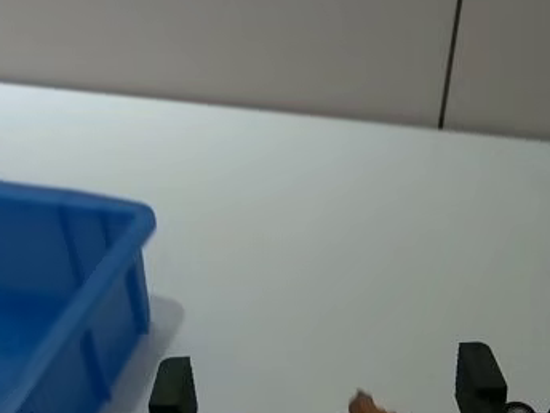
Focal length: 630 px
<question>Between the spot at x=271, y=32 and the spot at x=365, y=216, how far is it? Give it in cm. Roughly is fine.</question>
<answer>20 centimetres</answer>
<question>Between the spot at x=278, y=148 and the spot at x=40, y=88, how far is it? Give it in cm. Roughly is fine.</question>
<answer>25 centimetres</answer>
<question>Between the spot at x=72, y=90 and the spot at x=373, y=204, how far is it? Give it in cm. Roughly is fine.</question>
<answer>32 centimetres</answer>
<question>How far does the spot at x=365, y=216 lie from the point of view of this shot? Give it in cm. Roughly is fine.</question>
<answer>It's about 43 centimetres away.</answer>
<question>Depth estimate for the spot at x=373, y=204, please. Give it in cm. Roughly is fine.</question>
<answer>Somewhere near 45 centimetres.</answer>
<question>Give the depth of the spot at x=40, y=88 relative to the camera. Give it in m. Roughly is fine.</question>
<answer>The spot at x=40, y=88 sits about 0.60 metres away.</answer>
